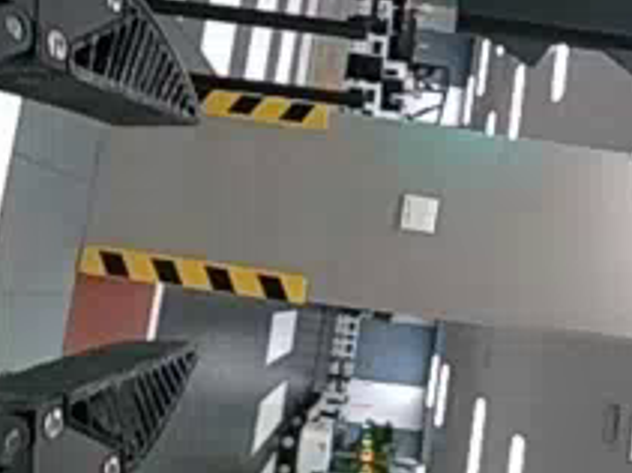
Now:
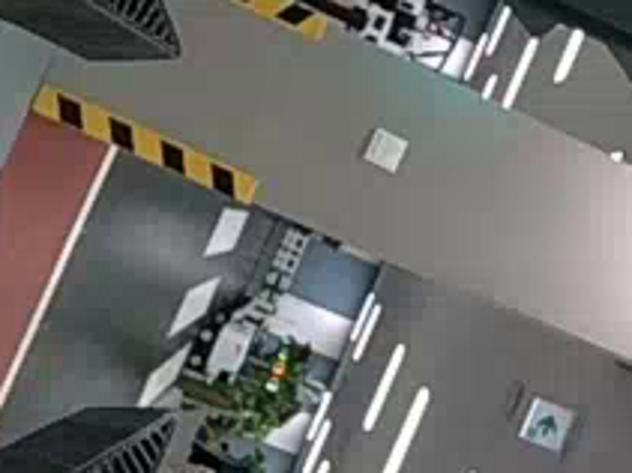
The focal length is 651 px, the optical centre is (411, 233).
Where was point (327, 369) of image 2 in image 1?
[414, 443]
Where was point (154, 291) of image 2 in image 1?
[228, 413]
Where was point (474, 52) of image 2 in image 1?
[466, 96]
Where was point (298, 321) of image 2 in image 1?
[371, 403]
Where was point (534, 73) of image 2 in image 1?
[530, 98]
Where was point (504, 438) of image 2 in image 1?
[615, 465]
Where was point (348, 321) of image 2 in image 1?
[421, 389]
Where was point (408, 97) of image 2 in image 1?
[421, 156]
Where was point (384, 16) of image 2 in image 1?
[373, 88]
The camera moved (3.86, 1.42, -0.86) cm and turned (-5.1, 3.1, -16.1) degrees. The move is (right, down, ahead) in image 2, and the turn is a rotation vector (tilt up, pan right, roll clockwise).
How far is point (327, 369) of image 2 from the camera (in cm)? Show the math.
Match in image 1: (414, 443)
Lens distortion: small
With the camera's turn undone = (414, 443) rotated by (5.1, -3.1, 16.1) degrees = (330, 370)
Parallax in x = 330 - 327 = 3 px, too small to triangulate
Depth ~ 782.4 cm
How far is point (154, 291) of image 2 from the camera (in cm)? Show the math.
Match in image 1: (228, 413)
Lens distortion: small
With the camera's turn undone = (228, 413) rotated by (5.1, -3.1, 16.1) degrees = (158, 293)
Parallax in x = 158 - 154 = 4 px, too small to triangulate
Depth ~ 471.3 cm
